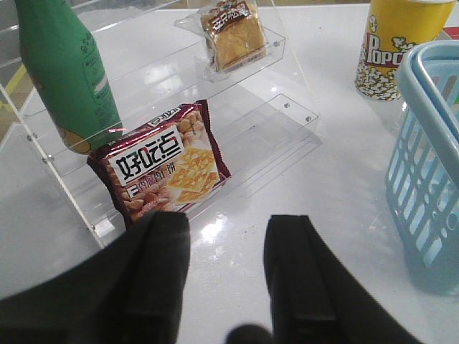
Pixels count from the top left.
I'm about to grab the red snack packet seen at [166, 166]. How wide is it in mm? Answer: 137 millimeters
